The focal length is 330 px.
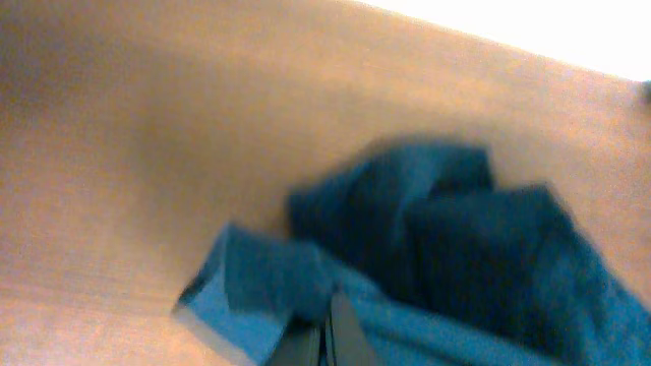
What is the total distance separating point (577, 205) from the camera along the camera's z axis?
1.365ft

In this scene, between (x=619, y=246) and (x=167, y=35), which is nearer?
(x=167, y=35)

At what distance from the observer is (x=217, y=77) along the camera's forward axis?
14.20 inches

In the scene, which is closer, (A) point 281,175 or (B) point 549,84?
(A) point 281,175

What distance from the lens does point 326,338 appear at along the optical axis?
0.228 feet

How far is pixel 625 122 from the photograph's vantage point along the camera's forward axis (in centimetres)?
47.2

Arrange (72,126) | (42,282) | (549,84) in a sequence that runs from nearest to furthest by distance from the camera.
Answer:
(42,282) < (72,126) < (549,84)

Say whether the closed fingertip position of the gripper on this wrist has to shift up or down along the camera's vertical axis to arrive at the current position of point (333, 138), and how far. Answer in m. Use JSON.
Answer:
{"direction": "up", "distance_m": 0.084}

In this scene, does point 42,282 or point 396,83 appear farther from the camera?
point 396,83

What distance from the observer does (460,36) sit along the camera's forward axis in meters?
0.450

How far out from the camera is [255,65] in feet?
1.228

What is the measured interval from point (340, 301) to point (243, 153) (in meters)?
0.286

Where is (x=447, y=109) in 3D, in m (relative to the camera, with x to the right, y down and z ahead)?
(0.151, -0.094, 0.413)

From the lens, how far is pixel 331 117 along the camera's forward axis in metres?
0.377

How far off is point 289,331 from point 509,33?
0.547 meters

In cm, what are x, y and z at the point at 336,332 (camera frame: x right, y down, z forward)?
(0.2, 3.0, 6.5)

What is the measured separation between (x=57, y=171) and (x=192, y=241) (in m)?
0.140

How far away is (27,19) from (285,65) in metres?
0.264

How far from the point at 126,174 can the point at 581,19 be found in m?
0.595

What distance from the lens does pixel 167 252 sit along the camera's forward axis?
1.001ft

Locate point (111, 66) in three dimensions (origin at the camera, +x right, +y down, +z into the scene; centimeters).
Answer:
(-22.4, -12.2, 34.0)

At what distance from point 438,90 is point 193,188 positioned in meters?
0.314

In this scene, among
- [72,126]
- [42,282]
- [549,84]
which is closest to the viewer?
[42,282]

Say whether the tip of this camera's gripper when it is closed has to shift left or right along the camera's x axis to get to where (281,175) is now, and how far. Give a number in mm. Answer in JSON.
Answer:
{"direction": "left", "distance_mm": 47}

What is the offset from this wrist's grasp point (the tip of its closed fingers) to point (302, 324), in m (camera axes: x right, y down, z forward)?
(-0.004, -0.004, -0.027)

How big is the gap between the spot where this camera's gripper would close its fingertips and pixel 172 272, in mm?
254

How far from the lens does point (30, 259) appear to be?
281mm
